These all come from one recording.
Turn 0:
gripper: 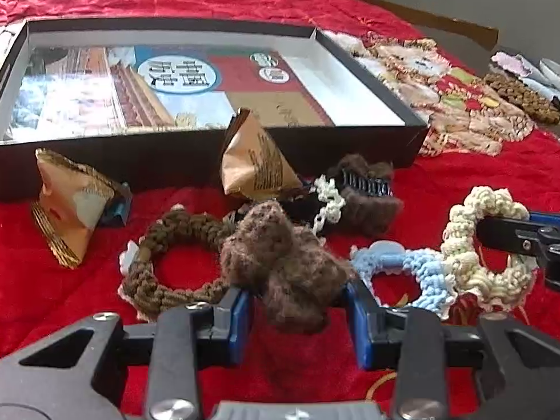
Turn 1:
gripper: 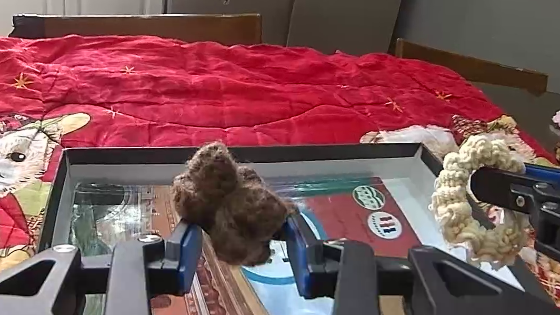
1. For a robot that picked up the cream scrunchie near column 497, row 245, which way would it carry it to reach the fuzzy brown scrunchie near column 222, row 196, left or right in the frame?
left
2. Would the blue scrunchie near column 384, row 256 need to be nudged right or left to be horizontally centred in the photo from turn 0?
left
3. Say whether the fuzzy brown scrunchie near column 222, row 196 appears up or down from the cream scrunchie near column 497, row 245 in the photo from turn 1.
up
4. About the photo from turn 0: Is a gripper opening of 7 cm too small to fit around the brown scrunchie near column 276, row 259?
no
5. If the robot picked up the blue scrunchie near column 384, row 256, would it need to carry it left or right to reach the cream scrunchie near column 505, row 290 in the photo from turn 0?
right
